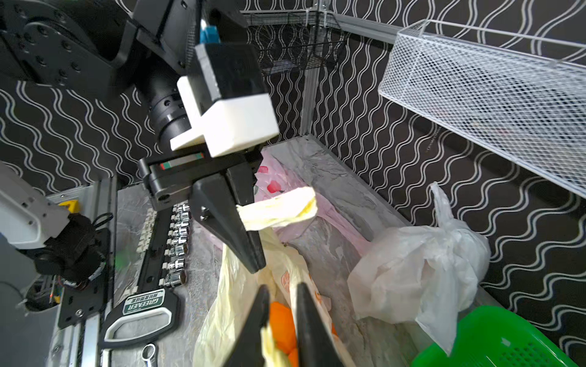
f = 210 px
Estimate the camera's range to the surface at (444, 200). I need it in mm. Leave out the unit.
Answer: 464
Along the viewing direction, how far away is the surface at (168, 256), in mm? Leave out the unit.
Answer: 477
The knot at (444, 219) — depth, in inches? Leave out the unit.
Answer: 16.4
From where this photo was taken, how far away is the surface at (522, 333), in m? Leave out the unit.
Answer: 0.343
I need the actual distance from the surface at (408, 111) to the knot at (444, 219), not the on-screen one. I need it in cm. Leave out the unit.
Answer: 27.5
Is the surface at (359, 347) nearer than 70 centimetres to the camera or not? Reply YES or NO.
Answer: YES.
